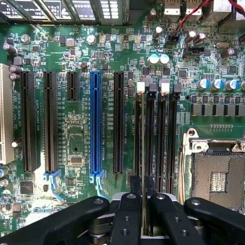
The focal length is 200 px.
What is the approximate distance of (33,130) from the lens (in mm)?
181

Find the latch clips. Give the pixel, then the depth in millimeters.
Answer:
[141,86], 169 millimeters

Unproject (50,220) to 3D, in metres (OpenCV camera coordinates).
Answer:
(-0.031, 0.042, 0.086)

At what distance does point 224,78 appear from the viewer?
0.593 feet

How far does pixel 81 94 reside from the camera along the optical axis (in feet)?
0.598

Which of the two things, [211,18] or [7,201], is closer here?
[211,18]

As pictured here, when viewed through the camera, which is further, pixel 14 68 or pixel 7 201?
pixel 7 201

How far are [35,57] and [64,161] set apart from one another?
3.83 inches

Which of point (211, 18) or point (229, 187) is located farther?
point (229, 187)

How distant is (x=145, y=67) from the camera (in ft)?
0.591

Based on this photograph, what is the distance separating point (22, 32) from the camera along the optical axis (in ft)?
0.582

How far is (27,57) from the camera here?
17.9cm

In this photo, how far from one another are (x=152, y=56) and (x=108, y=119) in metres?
0.067

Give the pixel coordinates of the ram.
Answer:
(144, 210)

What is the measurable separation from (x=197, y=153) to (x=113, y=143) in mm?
77

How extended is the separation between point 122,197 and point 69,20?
15.1 centimetres

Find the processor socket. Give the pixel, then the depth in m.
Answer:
[220, 175], 0.186 m

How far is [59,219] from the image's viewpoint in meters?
0.087

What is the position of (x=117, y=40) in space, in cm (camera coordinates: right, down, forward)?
(-0.5, -7.3, 17.9)

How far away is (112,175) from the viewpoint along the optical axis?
188 mm
